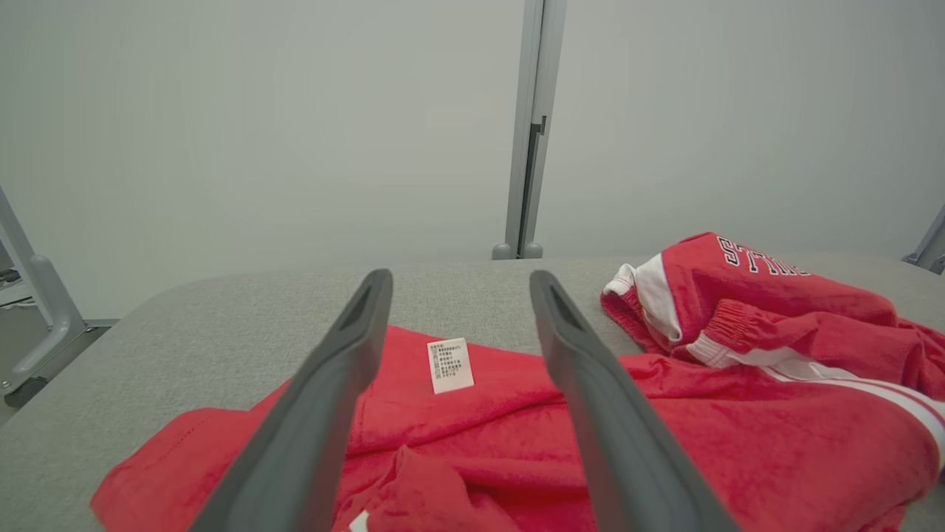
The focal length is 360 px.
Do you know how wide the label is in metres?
0.025 meters.

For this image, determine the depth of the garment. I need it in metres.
0.190 meters.

